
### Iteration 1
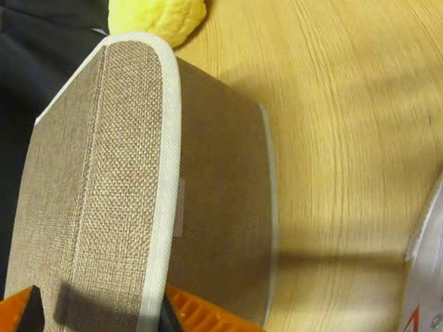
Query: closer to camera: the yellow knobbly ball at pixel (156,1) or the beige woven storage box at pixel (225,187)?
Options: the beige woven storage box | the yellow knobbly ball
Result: the beige woven storage box
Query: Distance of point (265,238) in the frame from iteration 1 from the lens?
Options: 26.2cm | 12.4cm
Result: 26.2cm

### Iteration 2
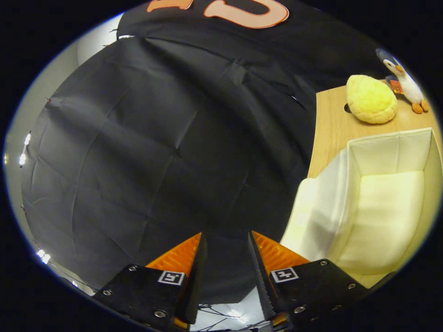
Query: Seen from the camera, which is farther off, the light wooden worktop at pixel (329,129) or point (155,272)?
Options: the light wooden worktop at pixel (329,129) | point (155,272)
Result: the light wooden worktop at pixel (329,129)
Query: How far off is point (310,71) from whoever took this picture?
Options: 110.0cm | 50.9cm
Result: 50.9cm

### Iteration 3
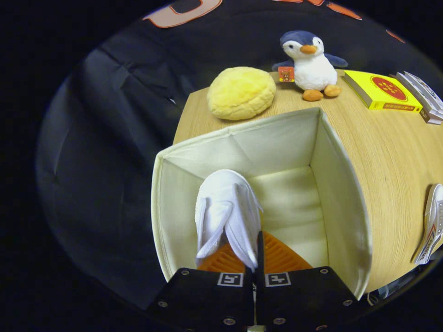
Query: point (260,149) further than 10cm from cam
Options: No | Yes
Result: Yes
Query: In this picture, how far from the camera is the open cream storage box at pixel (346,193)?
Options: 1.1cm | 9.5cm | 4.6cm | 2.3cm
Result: 9.5cm

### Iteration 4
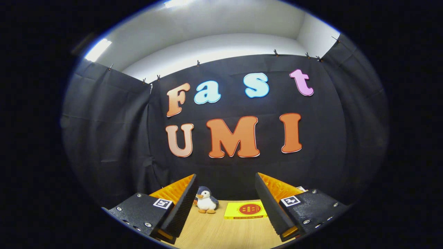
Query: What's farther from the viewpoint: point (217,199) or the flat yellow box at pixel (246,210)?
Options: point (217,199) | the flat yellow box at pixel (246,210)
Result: point (217,199)
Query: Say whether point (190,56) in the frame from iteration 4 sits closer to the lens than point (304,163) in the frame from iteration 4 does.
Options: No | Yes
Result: No
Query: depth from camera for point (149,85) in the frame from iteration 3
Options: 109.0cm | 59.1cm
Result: 59.1cm
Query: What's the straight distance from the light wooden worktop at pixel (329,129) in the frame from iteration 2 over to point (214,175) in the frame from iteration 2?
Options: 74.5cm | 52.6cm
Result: 52.6cm
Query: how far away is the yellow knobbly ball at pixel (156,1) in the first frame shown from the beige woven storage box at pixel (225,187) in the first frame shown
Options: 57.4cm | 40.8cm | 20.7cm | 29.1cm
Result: 29.1cm
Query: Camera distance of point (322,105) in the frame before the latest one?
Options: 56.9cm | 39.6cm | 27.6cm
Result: 27.6cm
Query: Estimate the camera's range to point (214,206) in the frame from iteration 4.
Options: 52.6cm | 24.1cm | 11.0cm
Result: 52.6cm
